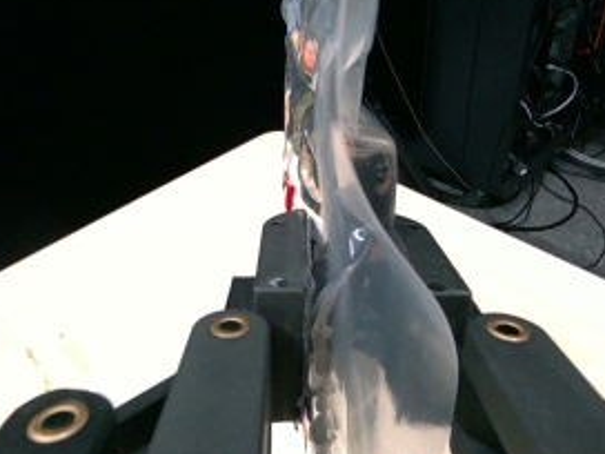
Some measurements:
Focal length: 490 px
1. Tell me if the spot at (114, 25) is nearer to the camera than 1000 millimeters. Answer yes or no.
yes
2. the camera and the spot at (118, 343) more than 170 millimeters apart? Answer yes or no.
yes
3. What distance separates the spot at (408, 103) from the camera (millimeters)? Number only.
1348
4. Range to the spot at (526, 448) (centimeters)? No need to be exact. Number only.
5
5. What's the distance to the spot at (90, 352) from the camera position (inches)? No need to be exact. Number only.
14
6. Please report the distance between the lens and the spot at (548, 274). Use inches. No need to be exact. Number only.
14
